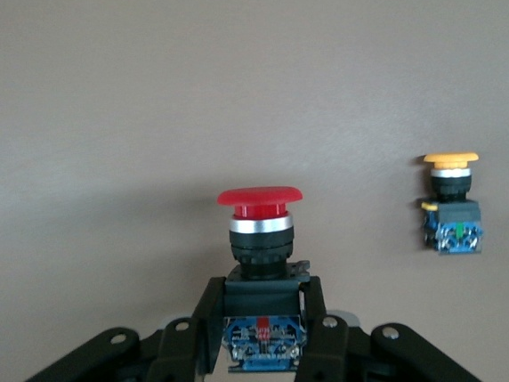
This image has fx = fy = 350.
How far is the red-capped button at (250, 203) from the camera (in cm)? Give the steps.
True size ≈ 2.9 cm
Edge pixels: (224, 205), (292, 201)
Apparent size = √((292 − 224)² + (205 − 201)²) = 68 px
Depth = focal length × true size / apparent size = 350 × 2.9 / 68 = 14.9 cm
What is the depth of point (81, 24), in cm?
28.3
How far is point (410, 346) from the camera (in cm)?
10.1
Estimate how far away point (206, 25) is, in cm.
28.3
